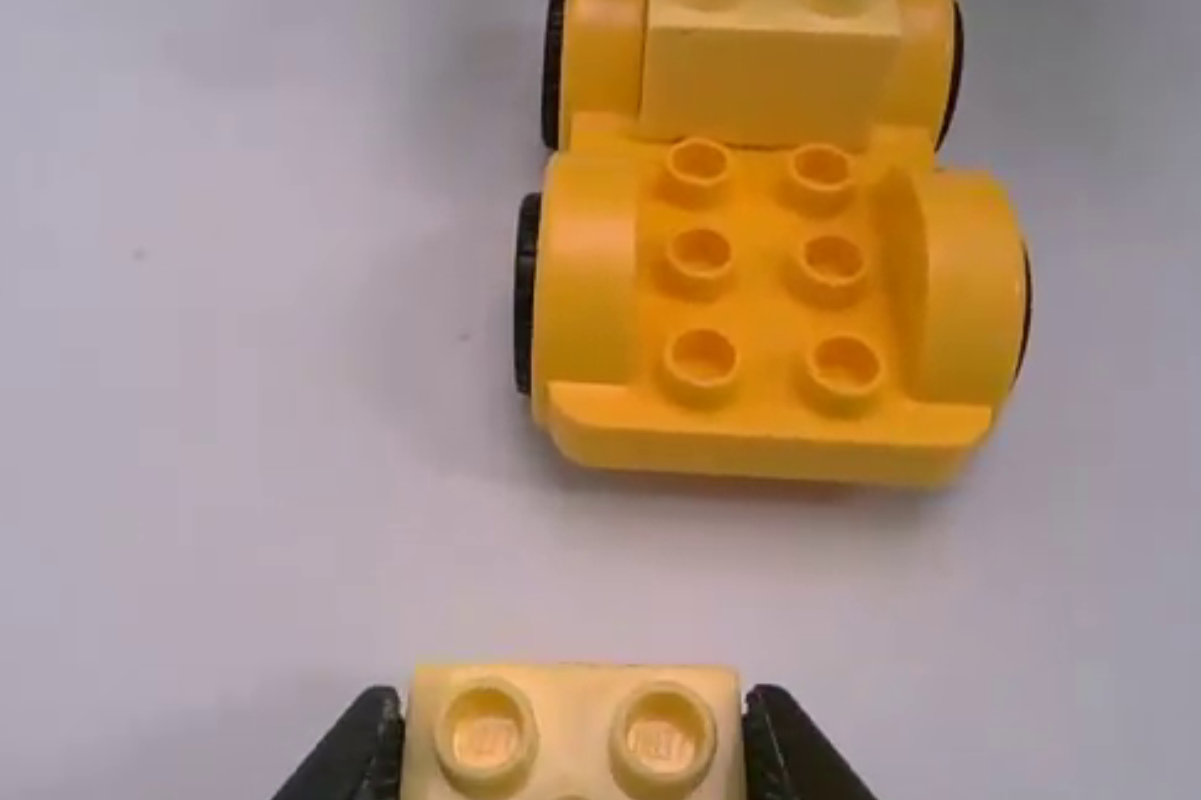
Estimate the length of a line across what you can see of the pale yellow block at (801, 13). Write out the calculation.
True size: about 3.2 cm
Endpoints: (646, 7), (900, 17)
Apparent size = sqrt((900 - 646)^2 + (17 - 7)^2) = 254 px
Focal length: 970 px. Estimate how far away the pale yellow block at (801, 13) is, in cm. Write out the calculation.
Depth = focal length * true size / apparent size = 970 * 3.2 / 254 = 12.2 cm
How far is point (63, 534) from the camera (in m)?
0.12
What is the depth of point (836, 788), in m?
0.07
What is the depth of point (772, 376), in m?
0.11
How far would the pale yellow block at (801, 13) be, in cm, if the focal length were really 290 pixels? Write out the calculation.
Depth = focal length * true size / apparent size = 290 * 3.2 / 254 = 3.7 cm
